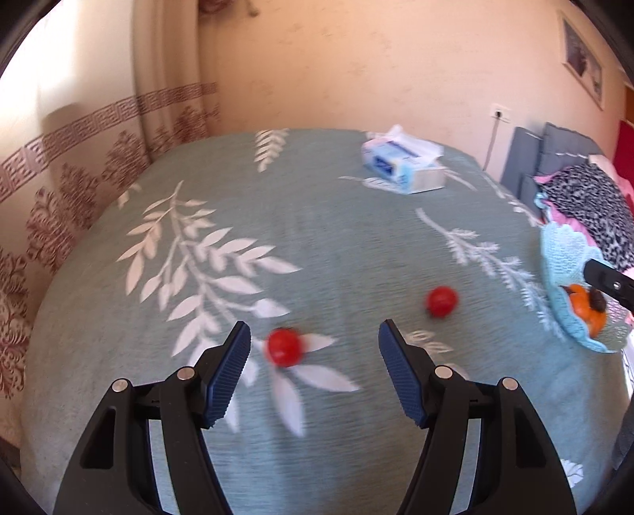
- How far is the surface at (x=269, y=445) from where the picture was taken (cm)? Roughly is fine. Don't use digits.
- Twelve centimetres.
- Tell me how far into the scene the surface at (x=220, y=265) sits, measured from the camera. [cm] Roughly is fine. Don't use digits.
- Twenty-three centimetres.
- Distance from the surface at (x=220, y=265) to the surface at (x=345, y=154) (cm)? Roughly is fine. Don't use digits.
- Thirty-two centimetres.
- So which is further, the surface at (x=345, y=154) or the surface at (x=254, y=397)?
- The surface at (x=345, y=154).
- 10 centimetres — is the surface at (x=261, y=244) closer than that to the camera? Reply YES or NO.
- NO.
- How much distance separates the camera from the surface at (x=403, y=294) (cm)? Roughly is fine. Don't use digits.
- Twenty-one centimetres.
- the depth at the surface at (x=149, y=105) (cm)? Roughly is fine. Don't use digits.
- Thirty-eight centimetres.
